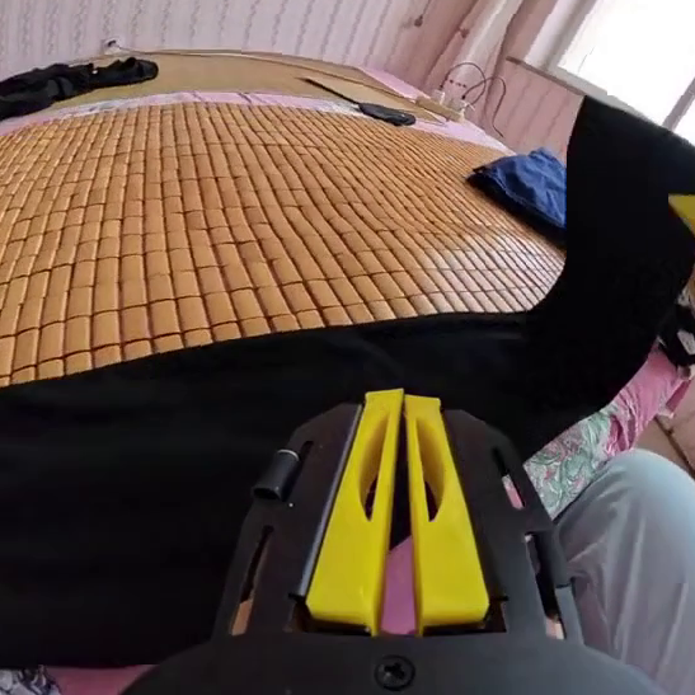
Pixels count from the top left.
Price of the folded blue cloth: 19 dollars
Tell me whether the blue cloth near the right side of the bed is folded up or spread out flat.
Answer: The blue cloth is folded up.
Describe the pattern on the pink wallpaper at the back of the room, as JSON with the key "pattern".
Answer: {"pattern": "vertical stripes"}
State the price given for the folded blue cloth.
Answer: 19 dollars
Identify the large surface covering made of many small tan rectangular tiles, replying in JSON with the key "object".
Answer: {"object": "mat"}
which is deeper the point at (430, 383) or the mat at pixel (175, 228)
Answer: the mat at pixel (175, 228)
